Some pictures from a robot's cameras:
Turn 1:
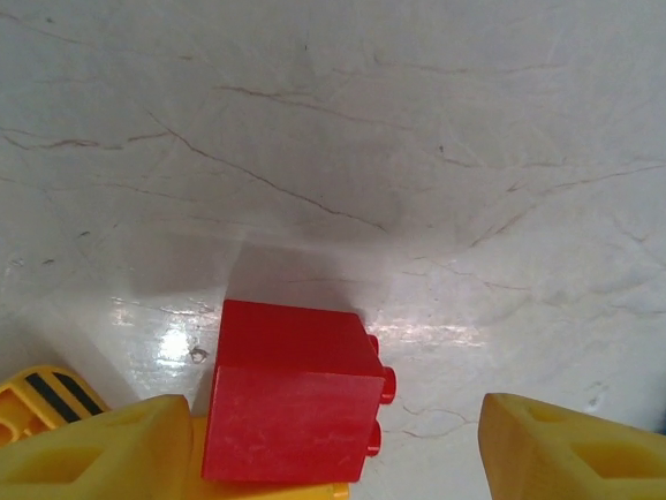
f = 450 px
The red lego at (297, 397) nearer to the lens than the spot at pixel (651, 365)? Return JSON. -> {"value": true}
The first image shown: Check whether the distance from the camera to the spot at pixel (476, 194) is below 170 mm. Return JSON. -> {"value": true}
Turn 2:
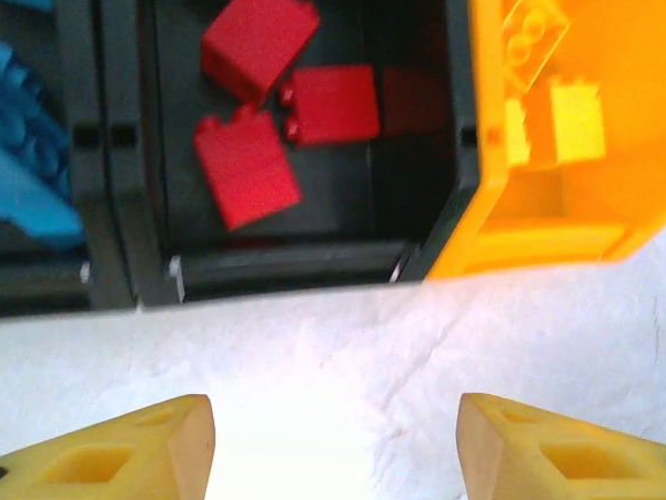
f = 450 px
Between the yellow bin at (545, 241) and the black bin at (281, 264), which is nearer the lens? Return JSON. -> {"value": "black bin"}
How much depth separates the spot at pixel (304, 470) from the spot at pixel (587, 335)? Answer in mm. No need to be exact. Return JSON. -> {"value_mm": 49}
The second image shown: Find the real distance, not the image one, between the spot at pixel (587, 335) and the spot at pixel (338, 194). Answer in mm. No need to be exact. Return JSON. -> {"value_mm": 179}
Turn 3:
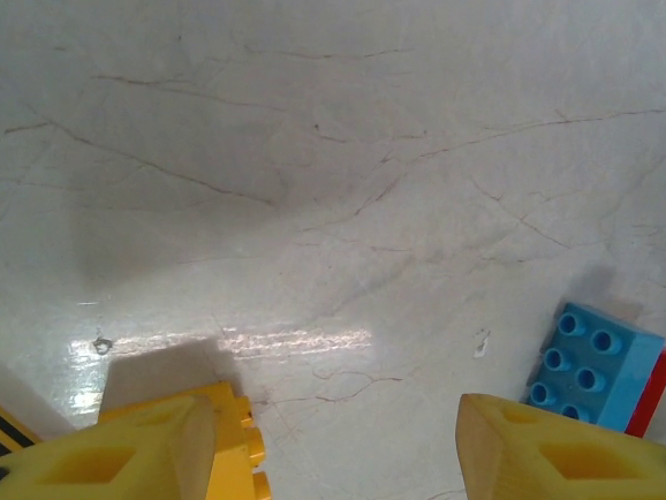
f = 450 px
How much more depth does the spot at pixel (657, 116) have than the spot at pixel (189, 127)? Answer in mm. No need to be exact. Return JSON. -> {"value_mm": 63}
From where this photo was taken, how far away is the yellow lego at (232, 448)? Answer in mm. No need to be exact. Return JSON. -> {"value_mm": 115}
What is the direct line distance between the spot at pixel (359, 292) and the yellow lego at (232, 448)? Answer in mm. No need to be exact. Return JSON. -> {"value_mm": 64}
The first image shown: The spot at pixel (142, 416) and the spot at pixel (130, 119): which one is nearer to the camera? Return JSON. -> {"value": "spot at pixel (142, 416)"}
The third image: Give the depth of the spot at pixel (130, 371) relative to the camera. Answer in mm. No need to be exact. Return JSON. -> {"value_mm": 132}
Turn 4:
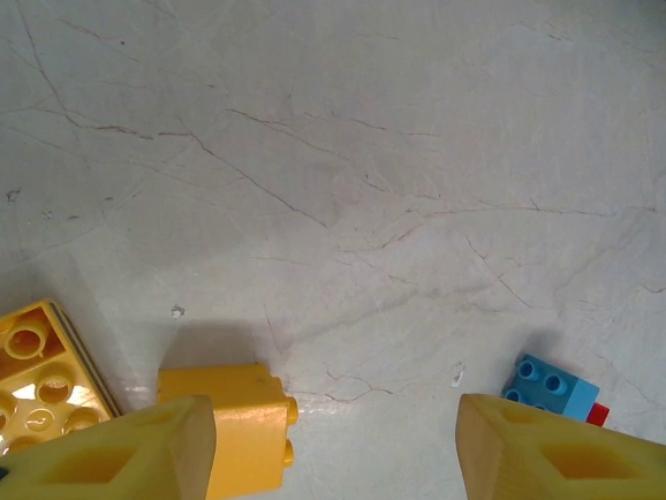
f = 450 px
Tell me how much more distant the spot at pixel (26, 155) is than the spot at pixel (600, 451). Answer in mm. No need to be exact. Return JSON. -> {"value_mm": 63}
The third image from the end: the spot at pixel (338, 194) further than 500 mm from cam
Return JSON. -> {"value": false}
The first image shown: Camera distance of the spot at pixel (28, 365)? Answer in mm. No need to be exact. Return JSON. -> {"value_mm": 120}
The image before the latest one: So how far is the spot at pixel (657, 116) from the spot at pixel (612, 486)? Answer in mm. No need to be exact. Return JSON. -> {"value_mm": 180}
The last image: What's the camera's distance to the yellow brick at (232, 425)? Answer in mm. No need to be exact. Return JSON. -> {"value_mm": 139}
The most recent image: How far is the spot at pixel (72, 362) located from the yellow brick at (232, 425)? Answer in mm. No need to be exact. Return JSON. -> {"value_mm": 50}
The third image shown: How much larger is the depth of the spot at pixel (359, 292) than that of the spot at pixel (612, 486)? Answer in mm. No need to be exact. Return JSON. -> {"value_mm": 96}
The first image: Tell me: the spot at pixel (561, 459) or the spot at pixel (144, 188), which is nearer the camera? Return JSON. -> {"value": "spot at pixel (561, 459)"}
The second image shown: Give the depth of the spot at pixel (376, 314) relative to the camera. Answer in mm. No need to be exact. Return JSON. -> {"value_mm": 234}
